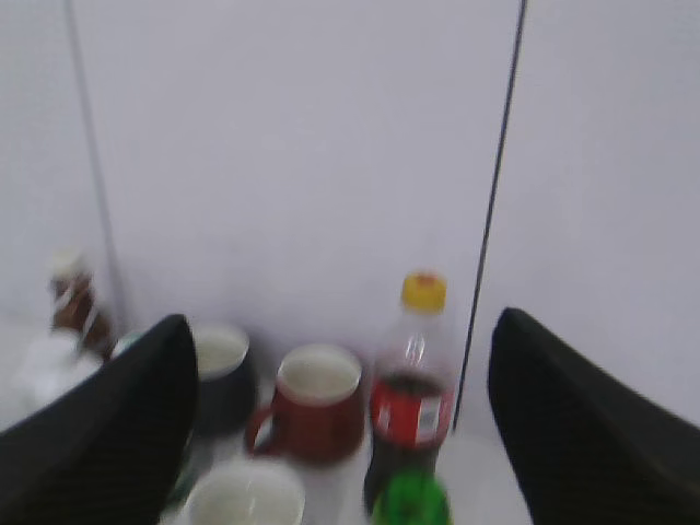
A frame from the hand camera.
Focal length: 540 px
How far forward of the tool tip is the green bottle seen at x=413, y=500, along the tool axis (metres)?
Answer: Close to 0.174 m.
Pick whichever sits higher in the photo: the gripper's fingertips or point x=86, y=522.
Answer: The gripper's fingertips are higher in the photo.
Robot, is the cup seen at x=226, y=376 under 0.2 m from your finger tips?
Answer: no
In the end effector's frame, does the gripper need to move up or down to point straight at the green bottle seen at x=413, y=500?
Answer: Go down.
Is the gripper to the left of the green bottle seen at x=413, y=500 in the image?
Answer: yes
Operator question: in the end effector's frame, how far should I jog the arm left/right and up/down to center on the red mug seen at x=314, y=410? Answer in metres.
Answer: Move 0.024 m left and 0.249 m down.
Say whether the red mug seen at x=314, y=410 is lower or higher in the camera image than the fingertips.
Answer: In the camera image, the red mug seen at x=314, y=410 appears lower than the fingertips.
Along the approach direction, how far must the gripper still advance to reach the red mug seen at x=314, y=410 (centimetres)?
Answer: Still 26.2 cm.
